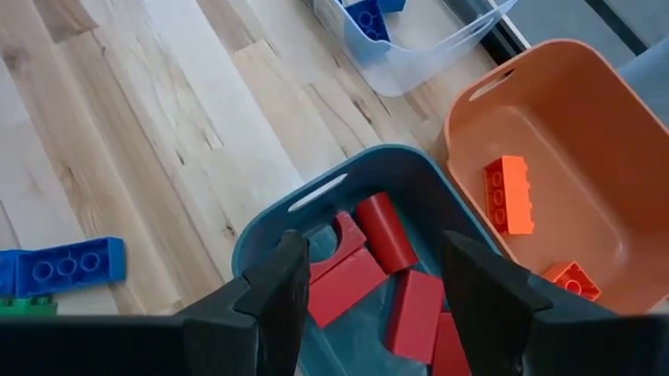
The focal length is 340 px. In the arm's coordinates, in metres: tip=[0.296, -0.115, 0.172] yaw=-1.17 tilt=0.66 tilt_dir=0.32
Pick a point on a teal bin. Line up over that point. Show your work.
Teal bin: pixel (393, 168)
Where the gripper would land: (342, 274)
Error right in the picture ≈ 0.036 m
Error up in the picture ≈ 0.074 m
Picture right, in the arm's axes = (cos(yaw), sin(yaw)) = (cos(-1.17), sin(-1.17)) = (0.390, -0.921)
Picture up, in the arm's axes = (-sin(yaw), cos(yaw)) = (0.921, 0.390)
Move = error right * picture right + error up * picture up = 0.036 * (0.390, -0.921) + 0.074 * (0.921, 0.390) = (0.082, -0.004) m
New position = tip + move = (0.296, -0.115) + (0.082, -0.004) = (0.378, -0.119) m
Distance to move = sqrt(0.082^2 + (-0.004)^2) = 0.082 m
Lined up before the move (within 0.02 m)? 0.082 >= 0.02, so no
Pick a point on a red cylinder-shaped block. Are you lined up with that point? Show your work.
Red cylinder-shaped block: pixel (377, 218)
Where the gripper would land: (342, 274)
Error right in the picture ≈ 0.027 m
Error up in the picture ≈ 0.042 m
Picture right, in the arm's axes = (cos(yaw), sin(yaw)) = (cos(-1.17), sin(-1.17)) = (0.390, -0.921)
Picture up, in the arm's axes = (-sin(yaw), cos(yaw)) = (0.921, 0.390)
Move = error right * picture right + error up * picture up = 0.027 * (0.390, -0.921) + 0.042 * (0.921, 0.390) = (0.049, -0.008) m
New position = tip + move = (0.296, -0.115) + (0.049, -0.008) = (0.345, -0.123) m
Distance to move = sqrt(0.049^2 + (-0.008)^2) = 0.050 m
Lined up (within 0.02 m)? 0.050 >= 0.02, so no
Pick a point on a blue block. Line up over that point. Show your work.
Blue block: pixel (59, 269)
Where the gripper would land: (342, 274)
Error right in the picture ≈ -0.204 m
Error up in the picture ≈ 0.002 m
Picture right, in the arm's axes = (cos(yaw), sin(yaw)) = (cos(-1.17), sin(-1.17)) = (0.390, -0.921)
Picture up, in the arm's axes = (-sin(yaw), cos(yaw)) = (0.921, 0.390)
Move = error right * picture right + error up * picture up = -0.204 * (0.390, -0.921) + 0.002 * (0.921, 0.390) = (-0.078, 0.189) m
New position = tip + move = (0.296, -0.115) + (-0.078, 0.189) = (0.218, 0.074) m
Distance to move = sqrt((-0.078)^2 + 0.189^2) = 0.204 m
Lined up before the move (within 0.02 m)? 0.204 >= 0.02, so no
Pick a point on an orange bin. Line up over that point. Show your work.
Orange bin: pixel (551, 111)
Where the gripper would land: (342, 274)
Error right in the picture ≈ 0.189 m
Error up in the picture ≈ 0.145 m
Picture right, in the arm's axes = (cos(yaw), sin(yaw)) = (cos(-1.17), sin(-1.17)) = (0.390, -0.921)
Picture up, in the arm's axes = (-sin(yaw), cos(yaw)) = (0.921, 0.390)
Move = error right * picture right + error up * picture up = 0.189 * (0.390, -0.921) + 0.145 * (0.921, 0.390) = (0.207, -0.118) m
New position = tip + move = (0.296, -0.115) + (0.207, -0.118) = (0.503, -0.233) m
Distance to move = sqrt(0.207^2 + (-0.118)^2) = 0.238 m
Lined up before the move (within 0.02 m)? 0.238 >= 0.02, so no
